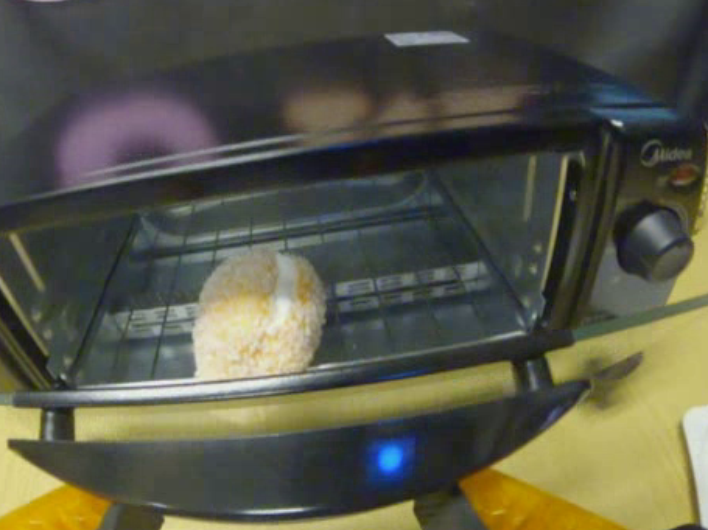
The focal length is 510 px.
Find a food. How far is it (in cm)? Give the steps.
Location: (257, 314)
Edge pixels: (195, 315), (326, 308)
Size in pixels = √((326 − 195)² + (315 − 308)²) = 131 px
True size ≈ 5.5 cm
Depth = focal length × true size / size in pixels = 510 × 5.5 / 131 = 21.4 cm
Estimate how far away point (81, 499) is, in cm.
10.8
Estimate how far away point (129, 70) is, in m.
0.59
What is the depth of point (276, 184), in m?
0.16
